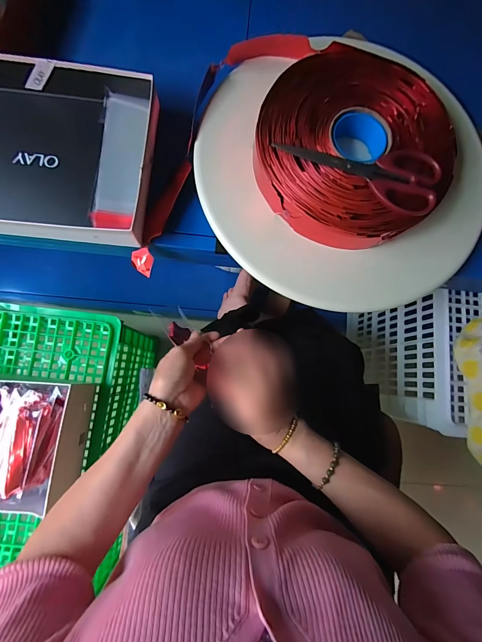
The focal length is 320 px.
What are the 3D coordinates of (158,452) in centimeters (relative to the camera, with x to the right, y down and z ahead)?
(-9.0, 14.3, 34.1)

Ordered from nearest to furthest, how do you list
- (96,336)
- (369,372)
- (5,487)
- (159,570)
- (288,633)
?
(288,633) → (159,570) → (5,487) → (96,336) → (369,372)

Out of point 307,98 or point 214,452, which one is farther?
point 214,452

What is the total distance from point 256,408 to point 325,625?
208 millimetres

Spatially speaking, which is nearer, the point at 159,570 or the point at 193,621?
the point at 193,621

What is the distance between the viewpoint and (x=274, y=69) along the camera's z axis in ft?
1.449

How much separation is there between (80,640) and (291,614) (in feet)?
0.443

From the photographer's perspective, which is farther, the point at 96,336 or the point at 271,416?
the point at 96,336

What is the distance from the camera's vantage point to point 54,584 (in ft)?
0.865

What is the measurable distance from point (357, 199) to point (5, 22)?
501 millimetres

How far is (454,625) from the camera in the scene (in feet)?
0.765

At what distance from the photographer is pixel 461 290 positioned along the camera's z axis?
577mm

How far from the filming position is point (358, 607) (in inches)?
8.11

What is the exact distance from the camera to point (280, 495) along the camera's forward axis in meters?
0.347

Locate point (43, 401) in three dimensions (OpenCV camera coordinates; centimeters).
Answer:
(-33.3, 13.5, 53.2)

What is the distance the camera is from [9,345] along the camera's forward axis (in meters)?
0.622

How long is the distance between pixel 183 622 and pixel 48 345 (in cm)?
57.8

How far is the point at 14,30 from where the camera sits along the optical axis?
0.410 m

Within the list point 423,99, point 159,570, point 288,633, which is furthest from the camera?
point 423,99

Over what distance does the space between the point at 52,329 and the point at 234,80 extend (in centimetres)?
54.7

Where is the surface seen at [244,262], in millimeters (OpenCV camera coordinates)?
(5, -76, 411)

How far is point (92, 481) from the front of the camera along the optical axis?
0.316 m

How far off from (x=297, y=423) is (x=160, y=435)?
16.7 cm
